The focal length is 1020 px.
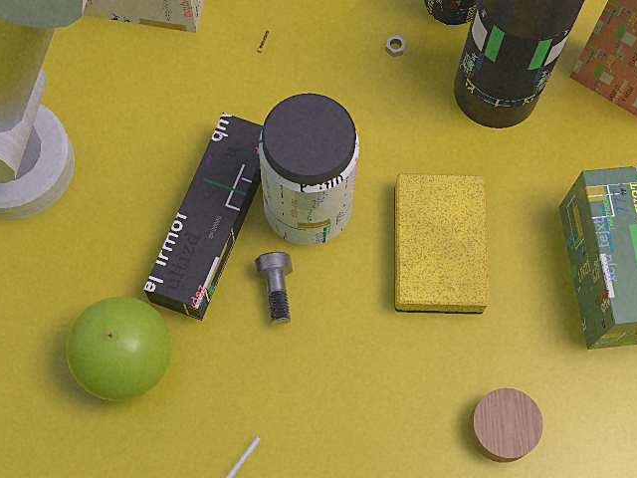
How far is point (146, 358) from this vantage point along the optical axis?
2.484 feet

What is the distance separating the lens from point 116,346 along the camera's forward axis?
0.750m

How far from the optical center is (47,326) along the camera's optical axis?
32.67 inches

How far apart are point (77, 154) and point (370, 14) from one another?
293 mm

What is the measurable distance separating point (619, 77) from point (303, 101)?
299 mm

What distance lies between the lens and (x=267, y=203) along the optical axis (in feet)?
2.673

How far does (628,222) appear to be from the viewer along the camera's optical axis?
0.784 metres

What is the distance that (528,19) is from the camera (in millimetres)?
733

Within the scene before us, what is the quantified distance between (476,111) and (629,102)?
137 mm

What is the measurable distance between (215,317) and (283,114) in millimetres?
190

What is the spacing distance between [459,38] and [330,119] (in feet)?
0.792

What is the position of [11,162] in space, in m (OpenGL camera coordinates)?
(-0.228, 0.057, -0.761)

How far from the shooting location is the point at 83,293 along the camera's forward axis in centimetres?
84.0

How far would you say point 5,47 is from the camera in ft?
1.992

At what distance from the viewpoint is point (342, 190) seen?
2.512 feet

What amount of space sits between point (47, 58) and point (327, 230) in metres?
0.306

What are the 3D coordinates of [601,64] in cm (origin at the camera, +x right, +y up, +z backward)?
(24.3, 15.0, -87.0)

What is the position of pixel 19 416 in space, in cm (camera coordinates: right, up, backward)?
(-23.5, -14.0, -80.5)
